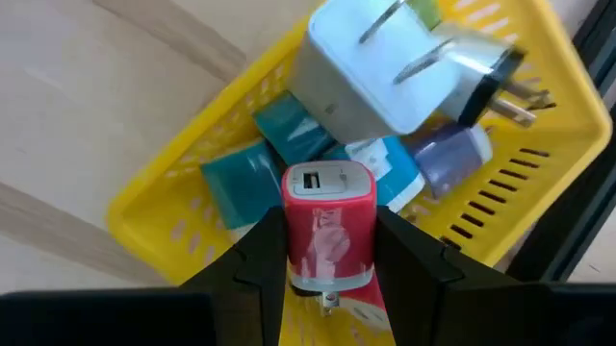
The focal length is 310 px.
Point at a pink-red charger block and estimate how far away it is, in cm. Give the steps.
Pixel: (328, 226)
Opposite edges: (327, 160), (332, 291)
Span in the image = sqrt((332 - 327)^2 + (291 - 160)^2) = 131 px
Real span ≈ 4.2 cm
Depth = focal length * real span / span in the image = 310 * 4.2 / 131 = 9.9 cm
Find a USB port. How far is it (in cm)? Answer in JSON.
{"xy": [313, 180], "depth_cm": 9.9}
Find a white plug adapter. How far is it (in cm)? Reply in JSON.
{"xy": [374, 71], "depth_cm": 7.6}
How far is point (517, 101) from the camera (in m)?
0.124
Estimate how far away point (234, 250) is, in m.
0.074
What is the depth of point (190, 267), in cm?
10.1
